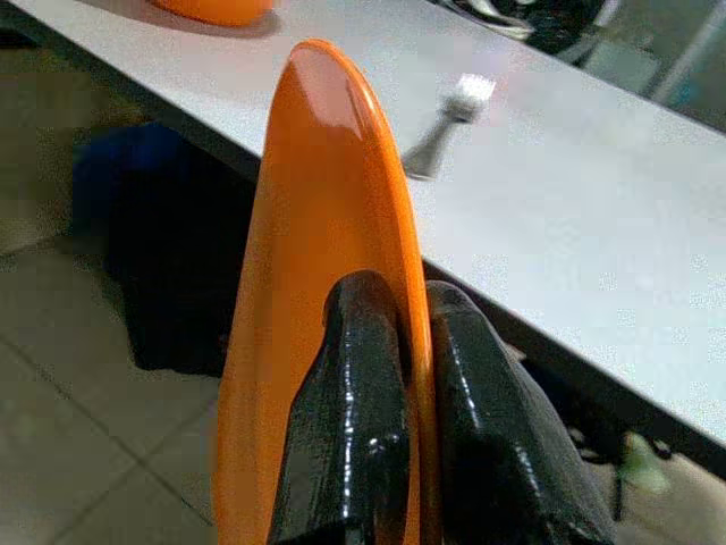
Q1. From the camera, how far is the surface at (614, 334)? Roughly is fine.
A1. 23 cm

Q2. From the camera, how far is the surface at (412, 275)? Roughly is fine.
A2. 8 cm

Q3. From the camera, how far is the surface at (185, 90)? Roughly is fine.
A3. 29 cm

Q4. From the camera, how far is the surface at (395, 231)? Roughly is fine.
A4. 8 cm

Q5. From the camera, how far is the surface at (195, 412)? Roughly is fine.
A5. 85 cm

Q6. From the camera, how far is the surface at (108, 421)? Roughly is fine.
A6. 80 cm

